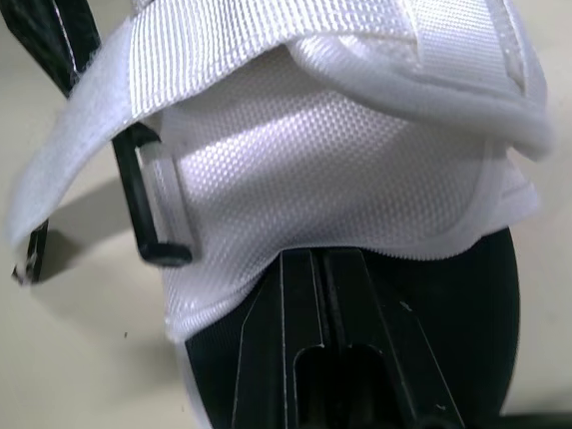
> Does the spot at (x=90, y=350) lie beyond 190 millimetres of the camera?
No.
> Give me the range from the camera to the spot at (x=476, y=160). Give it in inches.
3.3
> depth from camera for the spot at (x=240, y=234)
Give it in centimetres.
8.1
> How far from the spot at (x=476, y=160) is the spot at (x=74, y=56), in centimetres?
8.6
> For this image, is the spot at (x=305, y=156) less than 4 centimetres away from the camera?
No.
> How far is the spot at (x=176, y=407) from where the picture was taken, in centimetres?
9.3
